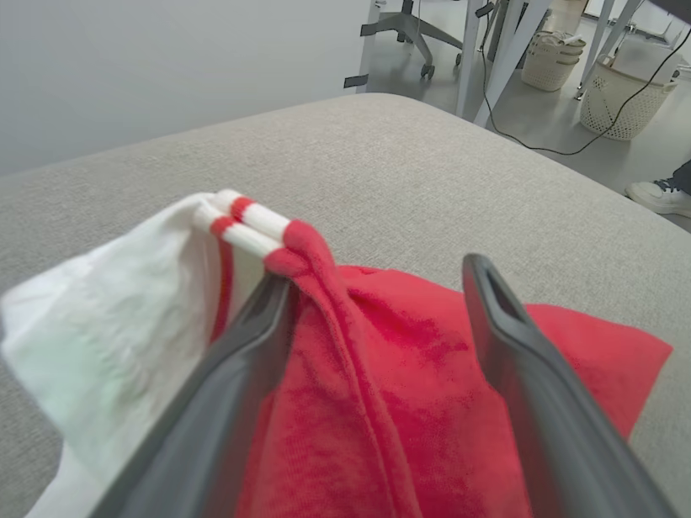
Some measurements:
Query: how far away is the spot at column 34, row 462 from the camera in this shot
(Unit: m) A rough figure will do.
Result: I'd say 0.14 metres.
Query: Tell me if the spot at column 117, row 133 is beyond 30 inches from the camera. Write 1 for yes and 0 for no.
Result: 0
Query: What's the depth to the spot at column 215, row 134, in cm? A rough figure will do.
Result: I'd estimate 35 centimetres.
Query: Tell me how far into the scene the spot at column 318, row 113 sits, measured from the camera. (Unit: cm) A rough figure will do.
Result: The depth is 44 centimetres.
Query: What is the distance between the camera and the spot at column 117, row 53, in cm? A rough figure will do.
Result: Roughly 48 centimetres.
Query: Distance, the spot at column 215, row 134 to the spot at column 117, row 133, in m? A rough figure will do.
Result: About 0.27 metres, straight-line.
